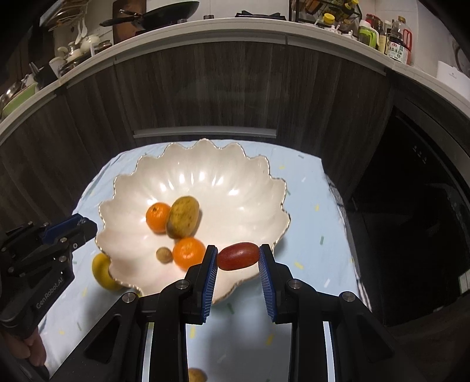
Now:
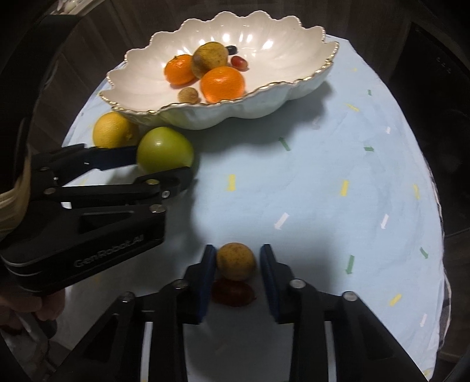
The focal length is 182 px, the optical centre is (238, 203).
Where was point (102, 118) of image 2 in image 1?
[99, 261]
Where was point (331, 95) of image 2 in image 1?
[281, 254]
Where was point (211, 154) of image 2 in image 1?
hidden
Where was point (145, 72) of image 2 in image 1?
[131, 204]
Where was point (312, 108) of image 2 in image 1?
hidden
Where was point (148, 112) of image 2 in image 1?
[136, 288]
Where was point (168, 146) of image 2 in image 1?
hidden
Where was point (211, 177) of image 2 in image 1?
hidden
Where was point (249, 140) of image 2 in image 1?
hidden
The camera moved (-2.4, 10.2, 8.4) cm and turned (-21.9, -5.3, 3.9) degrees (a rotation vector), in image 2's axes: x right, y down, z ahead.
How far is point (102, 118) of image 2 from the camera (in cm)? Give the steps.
Match in image 1: (99, 261)
Lens distortion: too large to triangulate
Estimated depth ~ 13.5 cm
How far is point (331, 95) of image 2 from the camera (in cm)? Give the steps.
Match in image 1: (281, 254)
Lens distortion: too large to triangulate
Estimated depth ~ 17.0 cm
